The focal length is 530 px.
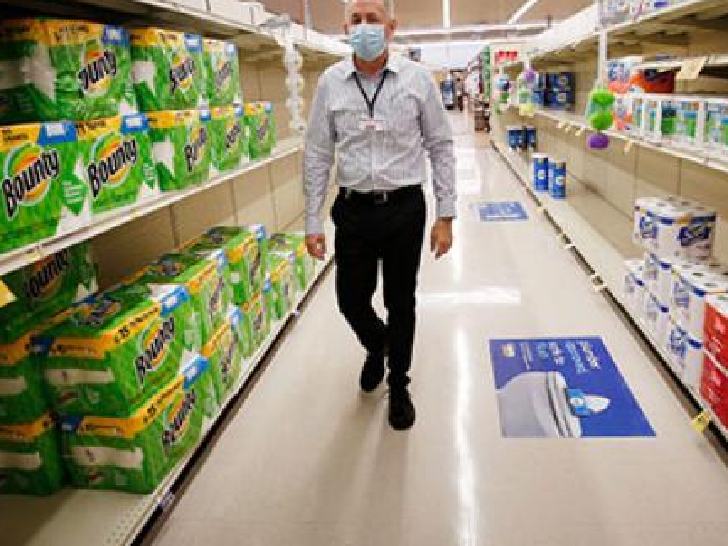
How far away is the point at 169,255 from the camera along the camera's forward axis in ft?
8.00

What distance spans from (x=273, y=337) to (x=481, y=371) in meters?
1.13

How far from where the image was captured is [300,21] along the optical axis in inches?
589

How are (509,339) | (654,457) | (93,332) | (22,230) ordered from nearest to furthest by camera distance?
(22,230)
(93,332)
(654,457)
(509,339)

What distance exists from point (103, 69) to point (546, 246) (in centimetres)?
376

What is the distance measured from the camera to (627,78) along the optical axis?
3227 millimetres

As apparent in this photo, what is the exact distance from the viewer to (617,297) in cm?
307

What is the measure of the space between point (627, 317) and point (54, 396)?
2.85 metres

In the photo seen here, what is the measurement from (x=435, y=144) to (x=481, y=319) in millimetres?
1485

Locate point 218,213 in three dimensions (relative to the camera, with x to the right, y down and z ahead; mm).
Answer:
(-930, -399, 3496)

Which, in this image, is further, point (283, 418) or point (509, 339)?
point (509, 339)

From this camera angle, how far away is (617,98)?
10.1ft

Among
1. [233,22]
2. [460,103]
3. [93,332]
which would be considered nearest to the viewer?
[93,332]

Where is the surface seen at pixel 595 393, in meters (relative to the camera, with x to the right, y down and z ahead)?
(1.09, 0.56, 2.44)

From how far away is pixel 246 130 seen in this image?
2658 millimetres

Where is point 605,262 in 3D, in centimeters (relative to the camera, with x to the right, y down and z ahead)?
(168, -8, 356)

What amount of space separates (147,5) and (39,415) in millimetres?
1442

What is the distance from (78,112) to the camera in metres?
1.58

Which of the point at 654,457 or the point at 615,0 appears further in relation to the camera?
the point at 615,0

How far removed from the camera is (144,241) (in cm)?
264

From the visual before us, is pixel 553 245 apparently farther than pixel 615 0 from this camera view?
Yes

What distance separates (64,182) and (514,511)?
1743 mm

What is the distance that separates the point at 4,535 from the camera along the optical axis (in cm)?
177
